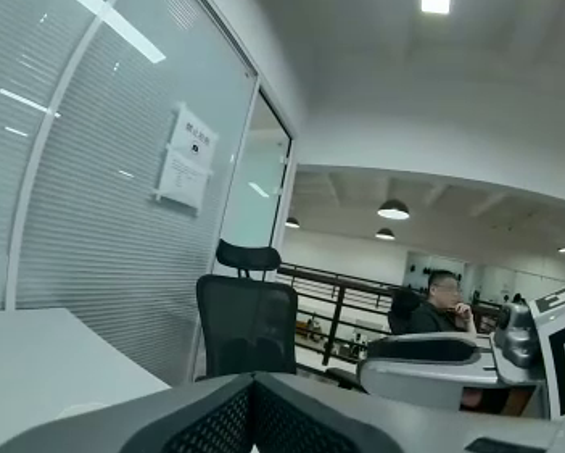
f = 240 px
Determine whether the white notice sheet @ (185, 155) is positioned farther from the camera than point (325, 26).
no
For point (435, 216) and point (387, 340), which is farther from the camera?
point (435, 216)
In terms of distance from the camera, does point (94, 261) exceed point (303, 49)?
no
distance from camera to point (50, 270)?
24.4 inches
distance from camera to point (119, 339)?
35.4 inches
